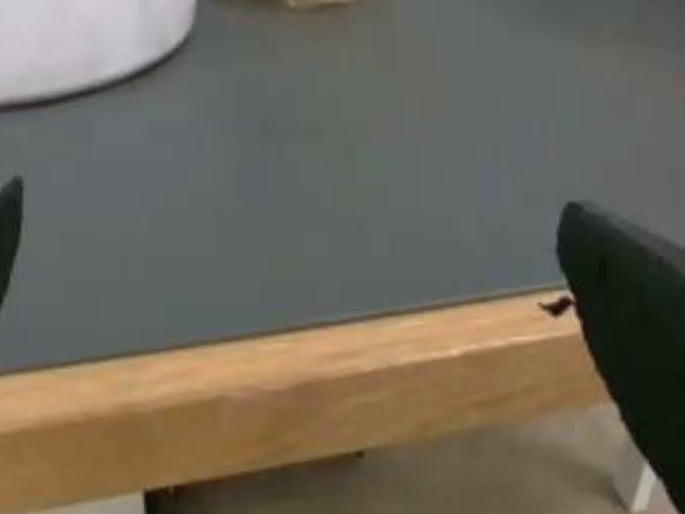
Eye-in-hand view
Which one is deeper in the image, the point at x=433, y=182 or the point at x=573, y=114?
The point at x=573, y=114

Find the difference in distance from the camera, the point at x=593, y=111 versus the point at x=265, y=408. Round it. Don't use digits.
Fourteen centimetres

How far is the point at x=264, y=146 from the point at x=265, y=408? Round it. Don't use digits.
Eleven centimetres

